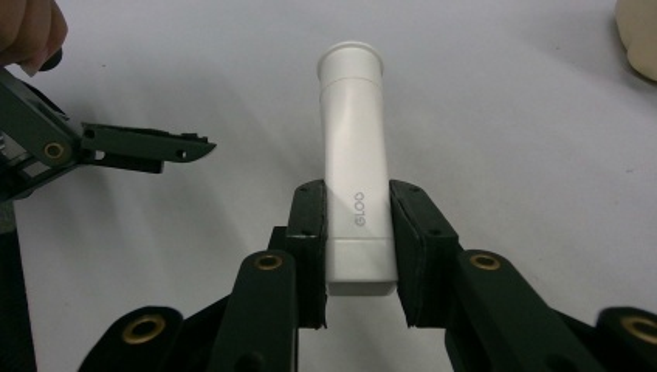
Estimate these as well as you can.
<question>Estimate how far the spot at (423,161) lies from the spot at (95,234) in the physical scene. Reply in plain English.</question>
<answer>Measured in 3D, the distance from the spot at (95,234) to the spot at (423,161) is 0.174 m.</answer>
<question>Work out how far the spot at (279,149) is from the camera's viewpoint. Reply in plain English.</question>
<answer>The range from the camera to the spot at (279,149) is 0.190 m.</answer>
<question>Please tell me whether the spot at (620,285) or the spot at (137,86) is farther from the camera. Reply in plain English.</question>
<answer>Of the spot at (620,285) and the spot at (137,86), the more distant from the viewpoint is the spot at (137,86).</answer>
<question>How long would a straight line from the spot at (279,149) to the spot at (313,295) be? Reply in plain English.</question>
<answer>The vector from the spot at (279,149) to the spot at (313,295) has a length of 0.128 m.</answer>
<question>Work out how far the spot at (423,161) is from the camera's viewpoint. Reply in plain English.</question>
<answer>Measured from the camera, the spot at (423,161) is 0.179 m away.</answer>
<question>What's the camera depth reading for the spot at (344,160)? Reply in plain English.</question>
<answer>Measured from the camera, the spot at (344,160) is 0.087 m away.</answer>
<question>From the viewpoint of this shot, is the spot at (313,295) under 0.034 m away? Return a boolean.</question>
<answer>False</answer>
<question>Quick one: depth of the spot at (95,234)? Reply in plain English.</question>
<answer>The spot at (95,234) sits 0.170 m from the camera.</answer>
